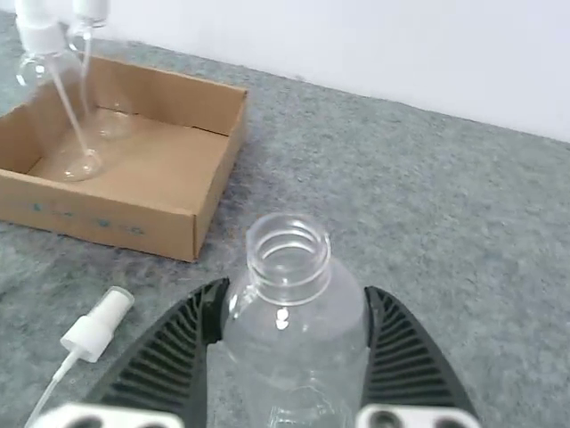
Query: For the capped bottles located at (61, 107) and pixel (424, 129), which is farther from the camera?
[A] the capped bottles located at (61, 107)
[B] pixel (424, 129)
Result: B
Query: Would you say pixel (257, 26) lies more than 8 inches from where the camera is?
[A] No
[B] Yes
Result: B
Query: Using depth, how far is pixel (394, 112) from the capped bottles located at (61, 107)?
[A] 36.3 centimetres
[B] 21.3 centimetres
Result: A
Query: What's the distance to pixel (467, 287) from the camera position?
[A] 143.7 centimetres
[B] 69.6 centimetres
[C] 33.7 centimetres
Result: C
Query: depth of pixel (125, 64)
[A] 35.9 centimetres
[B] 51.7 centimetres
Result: A
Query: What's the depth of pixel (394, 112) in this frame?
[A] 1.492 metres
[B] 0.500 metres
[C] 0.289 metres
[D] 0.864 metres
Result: B
